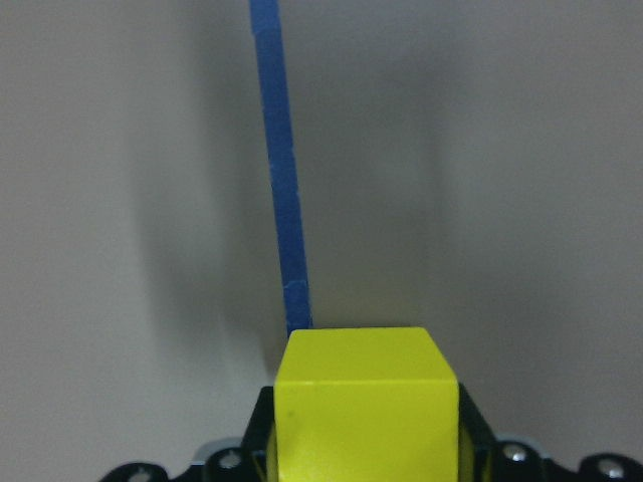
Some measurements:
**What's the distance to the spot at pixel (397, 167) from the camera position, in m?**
Maybe 0.175 metres.

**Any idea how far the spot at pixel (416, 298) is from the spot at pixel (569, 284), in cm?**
That's roughly 5.8 centimetres.

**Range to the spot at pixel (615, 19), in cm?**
Somewhere near 16.5 centimetres.

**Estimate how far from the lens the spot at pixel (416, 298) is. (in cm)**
It's about 18.2 centimetres away.

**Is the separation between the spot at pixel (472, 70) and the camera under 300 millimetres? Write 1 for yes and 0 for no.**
1

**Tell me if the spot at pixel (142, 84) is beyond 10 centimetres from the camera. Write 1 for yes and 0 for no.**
1

